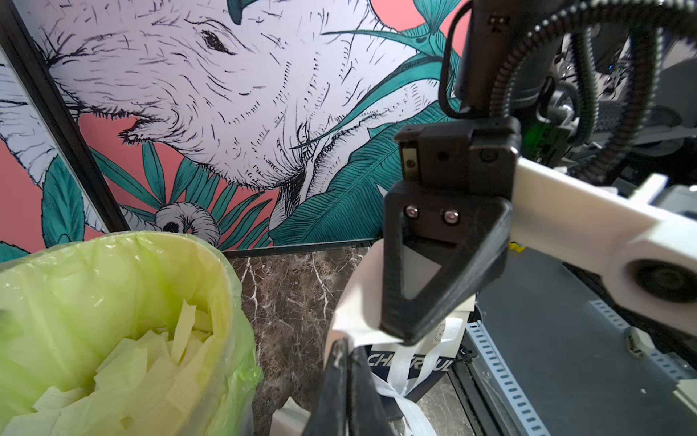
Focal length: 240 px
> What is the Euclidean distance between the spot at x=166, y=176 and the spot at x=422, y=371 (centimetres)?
66.5 centimetres.
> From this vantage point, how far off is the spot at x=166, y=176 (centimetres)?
59.9 centimetres.
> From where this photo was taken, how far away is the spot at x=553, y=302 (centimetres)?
62.7 centimetres.
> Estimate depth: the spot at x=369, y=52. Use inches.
20.4 inches.
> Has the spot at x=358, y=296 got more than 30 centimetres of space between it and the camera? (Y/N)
N.
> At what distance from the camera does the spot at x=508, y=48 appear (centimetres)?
14.6 centimetres.
